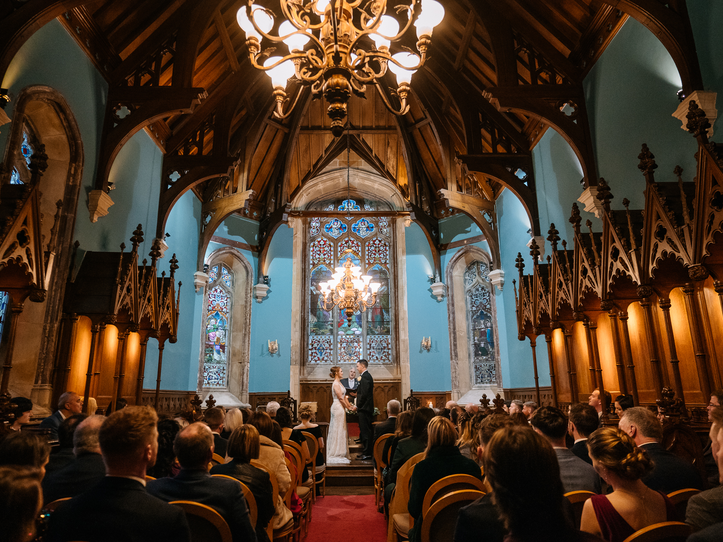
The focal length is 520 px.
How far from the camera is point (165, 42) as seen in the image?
8281 mm

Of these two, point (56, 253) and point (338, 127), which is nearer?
point (338, 127)

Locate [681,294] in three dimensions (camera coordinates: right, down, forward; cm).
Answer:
(366, 26, 589)

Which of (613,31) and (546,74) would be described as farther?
(546,74)

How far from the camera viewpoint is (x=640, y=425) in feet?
9.13

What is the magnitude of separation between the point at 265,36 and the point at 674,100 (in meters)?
4.77

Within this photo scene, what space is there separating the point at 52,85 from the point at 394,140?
9.18 metres

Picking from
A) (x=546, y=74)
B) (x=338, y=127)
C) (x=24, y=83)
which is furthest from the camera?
(x=546, y=74)

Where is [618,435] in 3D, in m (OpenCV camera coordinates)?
(1.00, 0.64, 2.01)

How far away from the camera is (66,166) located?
719 centimetres

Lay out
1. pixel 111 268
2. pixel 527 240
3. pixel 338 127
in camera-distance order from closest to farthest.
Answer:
pixel 338 127, pixel 111 268, pixel 527 240

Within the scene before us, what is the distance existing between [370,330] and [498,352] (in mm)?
3619

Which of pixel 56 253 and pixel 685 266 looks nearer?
pixel 685 266

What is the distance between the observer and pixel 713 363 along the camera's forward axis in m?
5.30

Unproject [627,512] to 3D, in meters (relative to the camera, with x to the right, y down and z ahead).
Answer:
(0.97, 0.87, 1.87)

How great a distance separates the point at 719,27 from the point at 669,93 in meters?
0.90

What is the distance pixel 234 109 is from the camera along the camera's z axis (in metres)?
9.95

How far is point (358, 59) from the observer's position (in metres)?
5.06

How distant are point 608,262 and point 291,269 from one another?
10.0 meters

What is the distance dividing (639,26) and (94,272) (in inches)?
314

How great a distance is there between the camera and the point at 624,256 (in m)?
5.73

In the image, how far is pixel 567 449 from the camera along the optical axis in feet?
9.36

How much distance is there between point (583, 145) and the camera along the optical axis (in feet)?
25.7
